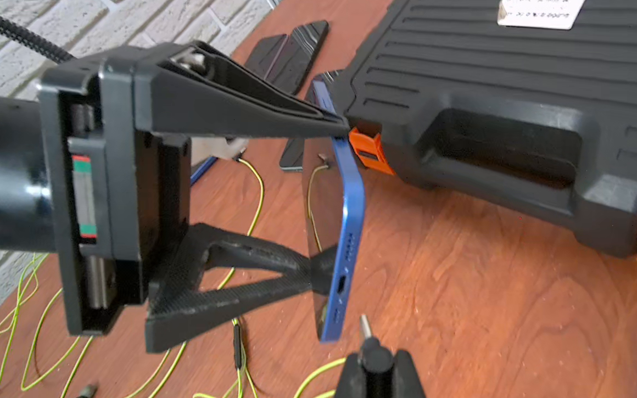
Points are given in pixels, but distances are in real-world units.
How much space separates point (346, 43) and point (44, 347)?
51.3 centimetres

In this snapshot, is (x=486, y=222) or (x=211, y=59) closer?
(x=211, y=59)

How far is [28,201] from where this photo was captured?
14.6 centimetres

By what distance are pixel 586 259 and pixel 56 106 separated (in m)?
0.293

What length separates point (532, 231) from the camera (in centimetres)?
26.2

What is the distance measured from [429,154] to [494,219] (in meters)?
0.073

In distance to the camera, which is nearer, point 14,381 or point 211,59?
point 211,59

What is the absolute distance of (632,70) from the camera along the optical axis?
0.198 meters

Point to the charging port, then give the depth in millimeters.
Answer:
(342, 284), 153 millimeters

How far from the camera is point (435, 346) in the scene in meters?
0.264

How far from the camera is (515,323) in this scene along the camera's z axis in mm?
242

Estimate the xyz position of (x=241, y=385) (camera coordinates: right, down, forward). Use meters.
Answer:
(-0.059, 0.141, 0.333)

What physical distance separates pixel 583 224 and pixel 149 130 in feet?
0.764

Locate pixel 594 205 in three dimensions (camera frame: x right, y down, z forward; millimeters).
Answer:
(157, 4, 187)

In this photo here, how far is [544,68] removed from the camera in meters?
0.235

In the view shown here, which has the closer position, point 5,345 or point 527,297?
point 527,297

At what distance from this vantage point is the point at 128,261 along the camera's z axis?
0.169m

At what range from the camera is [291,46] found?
23.02 inches
